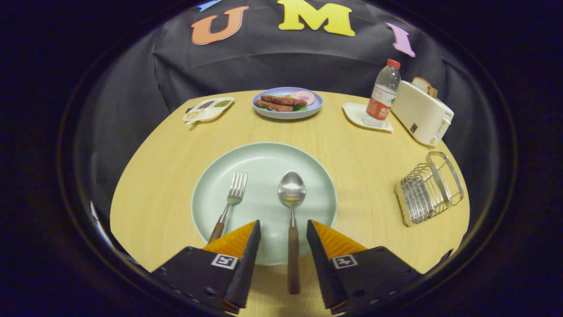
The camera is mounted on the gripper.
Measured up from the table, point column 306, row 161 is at 0.8 inches.
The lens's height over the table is 7.6 inches.
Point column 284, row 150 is 0.9 inches above the table.
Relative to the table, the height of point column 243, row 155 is 0.8 inches.
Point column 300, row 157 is 0.9 inches above the table.
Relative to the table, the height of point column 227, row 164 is 0.7 inches.
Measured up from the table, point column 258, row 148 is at 0.9 inches.
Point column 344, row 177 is 0.0 inches above the table.
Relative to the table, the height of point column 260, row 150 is 0.8 inches.
